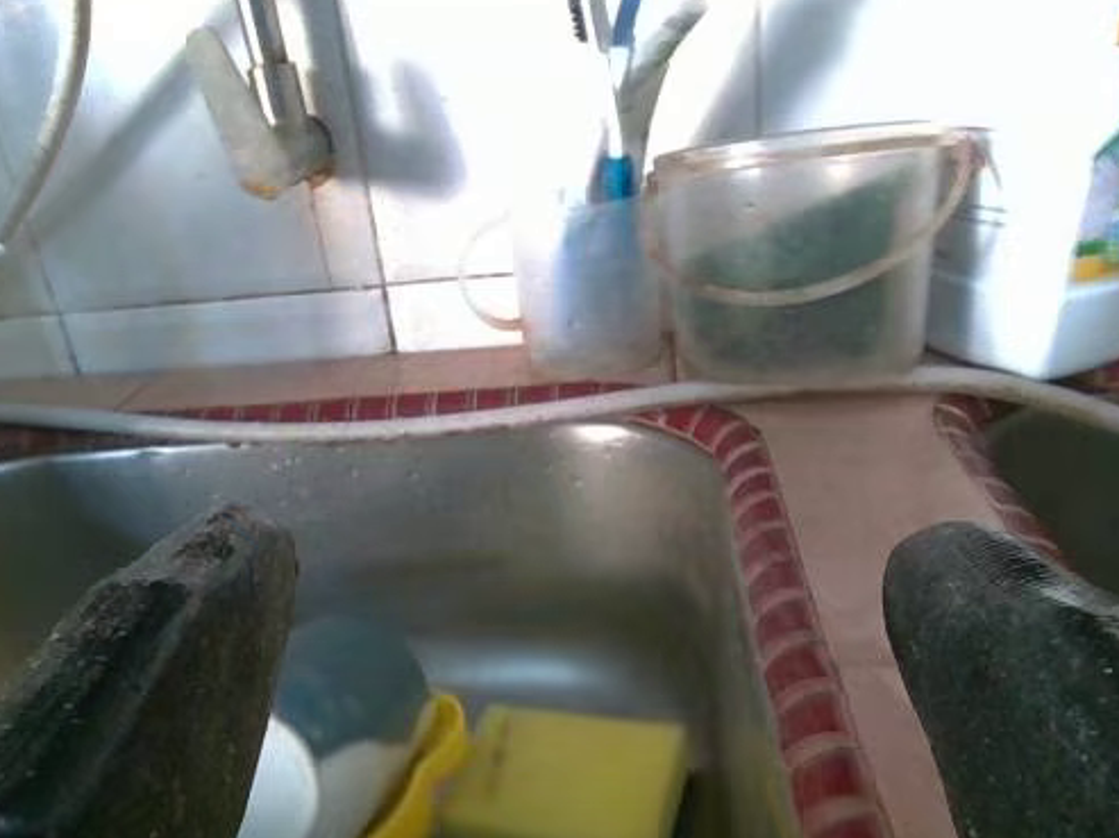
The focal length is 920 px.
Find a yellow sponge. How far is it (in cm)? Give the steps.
Location: (561, 791)
Edges: (467, 763), (674, 811)
Size in the image = √((674 − 467)² + (811 − 763)²) = 212 px
Actual size ≈ 8.6 cm
Distance from the camera = focal length × actual size ÷ size in the image = 920 × 8.6 ÷ 212 = 37.3 cm
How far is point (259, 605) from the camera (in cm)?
8.9
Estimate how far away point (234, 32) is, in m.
0.421
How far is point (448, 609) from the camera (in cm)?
44.2
